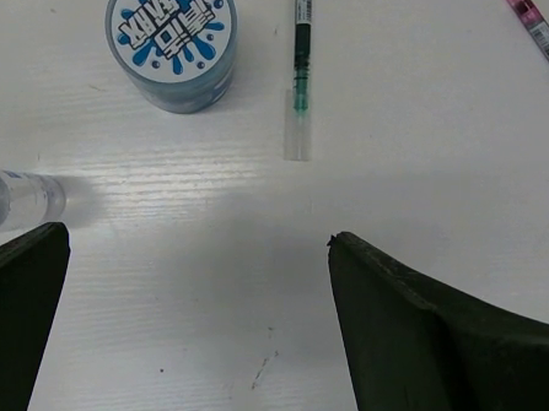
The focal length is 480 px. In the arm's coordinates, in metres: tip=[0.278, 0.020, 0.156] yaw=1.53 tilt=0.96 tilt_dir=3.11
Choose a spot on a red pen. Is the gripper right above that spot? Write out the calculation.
Red pen: at (527, 11)
Where the gripper would land: (210, 230)
Error right in the picture ≈ 0.194 m
Error up in the picture ≈ 0.134 m
Picture right, in the arm's axes = (cos(yaw), sin(yaw)) = (cos(1.53), sin(1.53)) = (0.041, 0.999)
Picture up, in the arm's axes = (-sin(yaw), cos(yaw)) = (-0.999, 0.041)
Move = error right × picture right + error up × picture up = 0.194 × (0.041, 0.999) + 0.134 × (-0.999, 0.041) = (-0.126, 0.199) m
New position = tip + move = (0.278, 0.020) + (-0.126, 0.199) = (0.152, 0.219) m
Length of the move = √((-0.126)² + 0.199²) = 0.236 m
Lined up (within 0.02 m)? 0.236 ≥ 0.02, so no
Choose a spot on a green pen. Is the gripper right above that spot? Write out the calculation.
Green pen: at (297, 101)
Where the gripper would land: (210, 230)
Error right in the picture ≈ 0.054 m
Error up in the picture ≈ 0.078 m
Picture right, in the arm's axes = (cos(yaw), sin(yaw)) = (cos(1.53), sin(1.53)) = (0.041, 0.999)
Picture up, in the arm's axes = (-sin(yaw), cos(yaw)) = (-0.999, 0.041)
Move = error right × picture right + error up × picture up = 0.054 × (0.041, 0.999) + 0.078 × (-0.999, 0.041) = (-0.076, 0.057) m
New position = tip + move = (0.278, 0.020) + (-0.076, 0.057) = (0.202, 0.077) m
Length of the move = √((-0.076)² + 0.057²) = 0.095 m
Lined up (within 0.02 m)? 0.095 ≥ 0.02, so no
